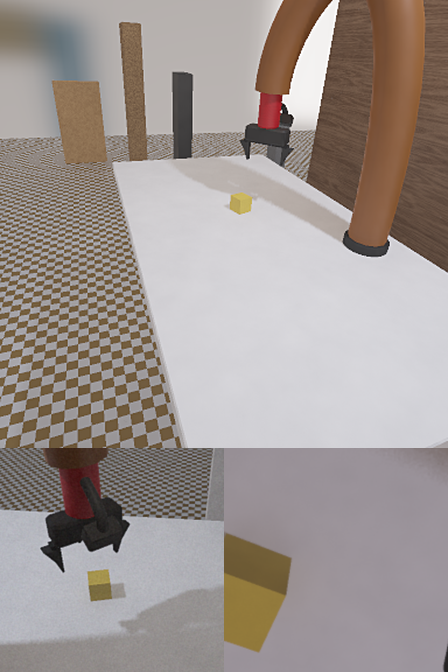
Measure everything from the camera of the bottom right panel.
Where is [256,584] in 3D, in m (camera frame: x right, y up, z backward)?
(-0.037, -0.011, -0.183)

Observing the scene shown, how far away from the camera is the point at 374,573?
0.225m

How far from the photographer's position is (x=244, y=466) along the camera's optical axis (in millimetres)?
194

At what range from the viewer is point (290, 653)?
250 millimetres

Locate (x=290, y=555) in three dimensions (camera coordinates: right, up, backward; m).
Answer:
(-0.025, 0.002, -0.218)

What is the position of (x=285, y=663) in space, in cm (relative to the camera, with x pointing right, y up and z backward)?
(-3.3, -6.6, -25.4)

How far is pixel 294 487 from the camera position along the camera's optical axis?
200 millimetres

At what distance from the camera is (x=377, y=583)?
22.8cm

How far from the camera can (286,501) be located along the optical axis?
203mm

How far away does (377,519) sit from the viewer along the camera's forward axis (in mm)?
209

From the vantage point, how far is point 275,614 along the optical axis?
0.190m

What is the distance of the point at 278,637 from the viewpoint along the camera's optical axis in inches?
9.62
